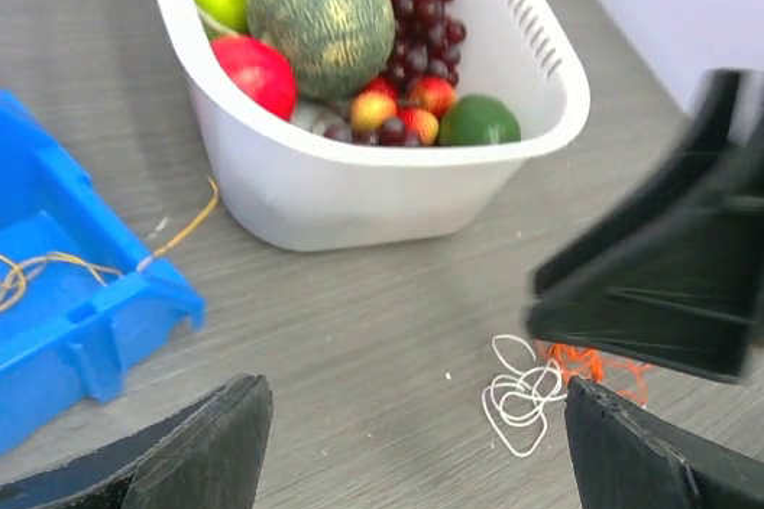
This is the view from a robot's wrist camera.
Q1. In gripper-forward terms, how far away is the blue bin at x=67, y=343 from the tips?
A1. Approximately 77 mm.

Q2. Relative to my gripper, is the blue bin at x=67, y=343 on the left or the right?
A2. Left.

